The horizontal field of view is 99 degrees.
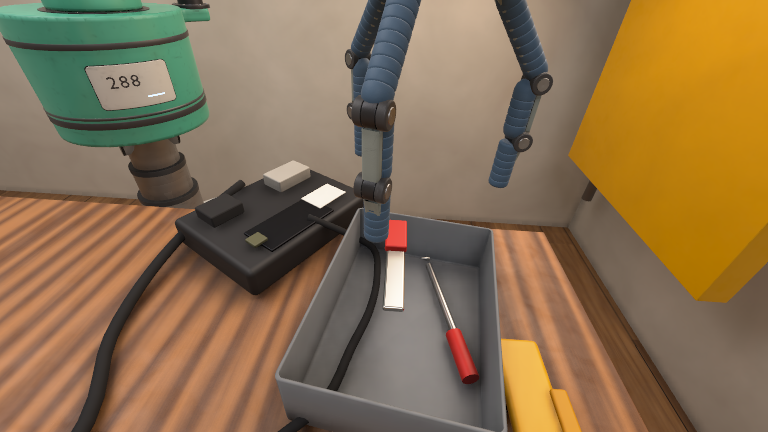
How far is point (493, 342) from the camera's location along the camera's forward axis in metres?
0.379

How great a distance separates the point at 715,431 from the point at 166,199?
176.8 centimetres

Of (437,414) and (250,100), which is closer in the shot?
(437,414)

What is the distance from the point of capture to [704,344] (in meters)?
1.041

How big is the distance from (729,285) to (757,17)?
1.819 ft

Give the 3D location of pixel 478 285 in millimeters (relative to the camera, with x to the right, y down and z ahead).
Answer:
(153, 112, 536)

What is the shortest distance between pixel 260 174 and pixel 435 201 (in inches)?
37.92

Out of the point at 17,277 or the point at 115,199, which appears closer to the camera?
the point at 17,277

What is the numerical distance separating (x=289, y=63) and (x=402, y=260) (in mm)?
1318

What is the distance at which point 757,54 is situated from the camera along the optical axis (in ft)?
2.172

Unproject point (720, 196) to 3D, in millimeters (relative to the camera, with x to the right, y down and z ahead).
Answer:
(729, -42, 718)

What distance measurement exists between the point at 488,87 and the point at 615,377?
51.24 inches

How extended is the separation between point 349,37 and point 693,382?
1741 millimetres

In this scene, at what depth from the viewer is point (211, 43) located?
1.417m

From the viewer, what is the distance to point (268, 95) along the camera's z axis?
1.535 m

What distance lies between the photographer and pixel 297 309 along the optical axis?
492mm

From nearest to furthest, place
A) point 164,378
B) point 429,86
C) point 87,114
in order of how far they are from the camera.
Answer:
point 164,378 < point 87,114 < point 429,86

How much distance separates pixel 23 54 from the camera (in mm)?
653

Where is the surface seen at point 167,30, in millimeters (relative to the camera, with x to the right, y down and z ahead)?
(-481, -412, 736)

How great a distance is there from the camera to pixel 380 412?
12.13 inches

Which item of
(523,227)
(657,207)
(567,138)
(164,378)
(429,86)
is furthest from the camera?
(523,227)

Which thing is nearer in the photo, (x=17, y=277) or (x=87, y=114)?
(x=17, y=277)

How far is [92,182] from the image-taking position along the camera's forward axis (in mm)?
1883
